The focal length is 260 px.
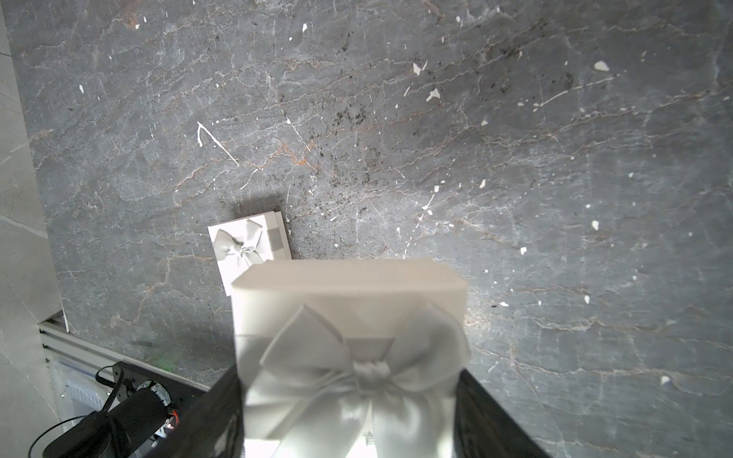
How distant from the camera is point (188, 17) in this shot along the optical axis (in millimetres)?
271

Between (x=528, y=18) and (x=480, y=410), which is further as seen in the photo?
(x=528, y=18)

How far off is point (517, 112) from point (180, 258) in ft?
1.324

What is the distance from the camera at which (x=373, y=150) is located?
23.8 centimetres

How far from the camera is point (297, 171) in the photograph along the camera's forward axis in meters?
0.266

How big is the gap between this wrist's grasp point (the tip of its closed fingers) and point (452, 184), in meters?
0.177

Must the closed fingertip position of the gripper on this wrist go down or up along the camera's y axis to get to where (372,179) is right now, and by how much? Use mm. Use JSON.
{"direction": "up", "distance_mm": 95}

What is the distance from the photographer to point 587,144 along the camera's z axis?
19.0 centimetres

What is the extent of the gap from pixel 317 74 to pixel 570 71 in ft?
0.661

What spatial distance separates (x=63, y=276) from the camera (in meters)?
0.435

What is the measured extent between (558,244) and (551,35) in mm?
145

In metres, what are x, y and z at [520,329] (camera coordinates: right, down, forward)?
(0.148, 0.083, 0.227)

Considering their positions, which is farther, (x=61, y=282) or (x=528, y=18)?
(x=61, y=282)

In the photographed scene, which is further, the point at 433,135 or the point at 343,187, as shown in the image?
the point at 343,187

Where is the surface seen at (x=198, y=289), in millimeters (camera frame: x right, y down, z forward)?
(-206, 75, 341)

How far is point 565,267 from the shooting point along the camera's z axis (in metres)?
0.208

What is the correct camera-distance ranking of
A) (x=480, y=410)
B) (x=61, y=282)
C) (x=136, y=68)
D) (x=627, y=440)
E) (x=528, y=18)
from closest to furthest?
(x=480, y=410)
(x=528, y=18)
(x=627, y=440)
(x=136, y=68)
(x=61, y=282)

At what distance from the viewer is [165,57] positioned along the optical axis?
0.289m

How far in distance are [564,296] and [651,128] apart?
4.97 inches

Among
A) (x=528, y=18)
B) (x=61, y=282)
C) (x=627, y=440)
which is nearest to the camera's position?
(x=528, y=18)

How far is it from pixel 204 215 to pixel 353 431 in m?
0.307

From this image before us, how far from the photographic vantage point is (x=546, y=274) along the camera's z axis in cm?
21.3

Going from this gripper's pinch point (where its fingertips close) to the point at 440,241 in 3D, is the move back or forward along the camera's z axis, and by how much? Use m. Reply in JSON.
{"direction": "forward", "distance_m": 0.139}

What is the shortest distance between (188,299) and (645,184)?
1.578 ft

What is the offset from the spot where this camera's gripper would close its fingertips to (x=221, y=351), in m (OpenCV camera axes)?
(-0.180, 0.105, 0.254)

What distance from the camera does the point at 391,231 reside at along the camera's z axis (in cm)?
24.7

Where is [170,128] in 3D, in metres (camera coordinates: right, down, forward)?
(-0.218, -0.113, 0.306)
